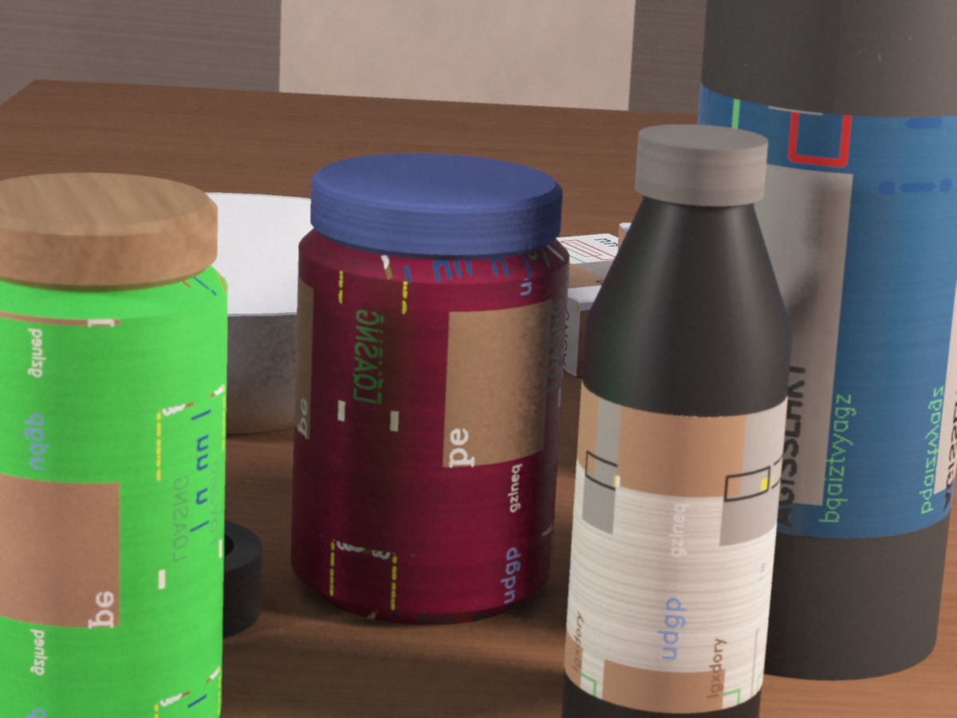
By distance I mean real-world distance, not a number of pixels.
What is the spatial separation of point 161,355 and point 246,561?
0.408ft

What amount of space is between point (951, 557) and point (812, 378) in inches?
5.51

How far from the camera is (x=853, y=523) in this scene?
0.602 metres

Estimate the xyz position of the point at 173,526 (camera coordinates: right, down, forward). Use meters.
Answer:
(-0.069, 0.038, 0.528)

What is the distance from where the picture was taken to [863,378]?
1.938 ft

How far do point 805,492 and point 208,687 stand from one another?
161 mm

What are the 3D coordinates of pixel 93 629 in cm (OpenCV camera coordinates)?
(-8.7, 6.1, 52.5)

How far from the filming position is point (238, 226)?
88.7 cm

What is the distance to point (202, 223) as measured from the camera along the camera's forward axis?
0.519 metres

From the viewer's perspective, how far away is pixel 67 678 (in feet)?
1.734

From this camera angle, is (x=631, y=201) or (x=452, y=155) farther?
(x=631, y=201)

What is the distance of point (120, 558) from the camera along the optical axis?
20.56 inches

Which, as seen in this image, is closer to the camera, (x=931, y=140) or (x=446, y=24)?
(x=931, y=140)

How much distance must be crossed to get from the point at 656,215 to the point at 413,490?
0.400 feet

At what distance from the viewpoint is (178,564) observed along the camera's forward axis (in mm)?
531

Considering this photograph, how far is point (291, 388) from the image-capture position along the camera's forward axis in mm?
753

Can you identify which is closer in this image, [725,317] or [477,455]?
[725,317]
